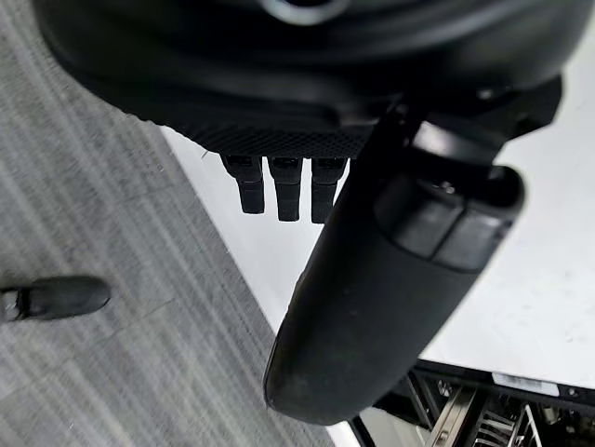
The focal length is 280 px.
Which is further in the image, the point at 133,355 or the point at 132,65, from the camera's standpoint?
the point at 133,355

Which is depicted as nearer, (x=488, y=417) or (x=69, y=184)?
(x=488, y=417)

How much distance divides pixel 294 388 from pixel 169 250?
59.1 centimetres

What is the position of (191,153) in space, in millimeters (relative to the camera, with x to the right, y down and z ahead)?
(-242, -168, 565)

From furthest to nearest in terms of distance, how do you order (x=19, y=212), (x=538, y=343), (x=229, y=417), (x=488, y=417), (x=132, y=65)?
(x=229, y=417)
(x=19, y=212)
(x=488, y=417)
(x=538, y=343)
(x=132, y=65)

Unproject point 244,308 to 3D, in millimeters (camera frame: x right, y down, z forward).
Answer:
(-155, 167, 647)

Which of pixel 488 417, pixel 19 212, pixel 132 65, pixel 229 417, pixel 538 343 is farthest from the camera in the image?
pixel 229 417

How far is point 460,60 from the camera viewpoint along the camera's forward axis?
0.135ft

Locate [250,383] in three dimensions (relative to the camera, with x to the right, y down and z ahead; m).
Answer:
(-0.136, 0.330, 0.629)

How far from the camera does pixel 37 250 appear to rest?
1.511 feet

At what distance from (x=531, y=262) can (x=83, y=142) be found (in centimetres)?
69.1

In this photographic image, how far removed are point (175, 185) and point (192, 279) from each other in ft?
0.672

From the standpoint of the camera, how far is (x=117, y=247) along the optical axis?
0.526 metres

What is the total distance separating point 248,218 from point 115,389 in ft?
1.259

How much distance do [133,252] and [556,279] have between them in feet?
2.045

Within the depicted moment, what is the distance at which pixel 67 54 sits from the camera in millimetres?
44

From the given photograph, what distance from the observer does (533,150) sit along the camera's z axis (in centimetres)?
19.3

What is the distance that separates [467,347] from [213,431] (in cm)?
52.9

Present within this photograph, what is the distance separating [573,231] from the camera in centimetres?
19.7

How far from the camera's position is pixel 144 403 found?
1.683ft

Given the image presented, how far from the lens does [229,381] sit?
60.4 cm

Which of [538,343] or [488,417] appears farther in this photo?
[488,417]

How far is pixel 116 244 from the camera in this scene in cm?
52.6
